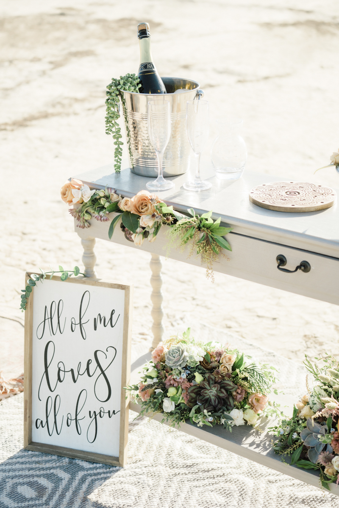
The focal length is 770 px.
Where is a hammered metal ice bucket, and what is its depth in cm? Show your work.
Pixel: (178, 128)
Opposite edges: (149, 176), (170, 78)
Apparent span = sqrt((170 - 149)^2 + (176 - 78)^2) = 100 px
Physical span: about 24.7 cm
Depth = focal length * physical span / apparent span = 770 * 24.7 / 100 = 190.2 cm
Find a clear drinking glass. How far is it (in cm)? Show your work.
Pixel: (198, 139)
Opposite edges: (198, 100), (198, 189)
Apparent span = 189 - 100 = 89 px
Physical span: about 20.6 cm
Depth = focal length * physical span / apparent span = 770 * 20.6 / 89 = 178.2 cm
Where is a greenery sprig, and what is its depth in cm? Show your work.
Pixel: (114, 110)
Opposite edges: (116, 172), (122, 75)
Apparent span = sqrt((122 - 116)^2 + (172 - 75)^2) = 97 px
Physical span: about 23.4 cm
Depth = focal length * physical span / apparent span = 770 * 23.4 / 97 = 185.8 cm
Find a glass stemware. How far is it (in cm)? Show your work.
Pixel: (159, 139)
Opposite edges: (159, 99), (160, 189)
Apparent span = sqrt((160 - 159)^2 + (189 - 99)^2) = 90 px
Physical span: about 20.9 cm
Depth = focal length * physical span / apparent span = 770 * 20.9 / 90 = 178.8 cm
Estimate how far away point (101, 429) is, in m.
1.994
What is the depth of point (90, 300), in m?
1.974
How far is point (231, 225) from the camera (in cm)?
169.8
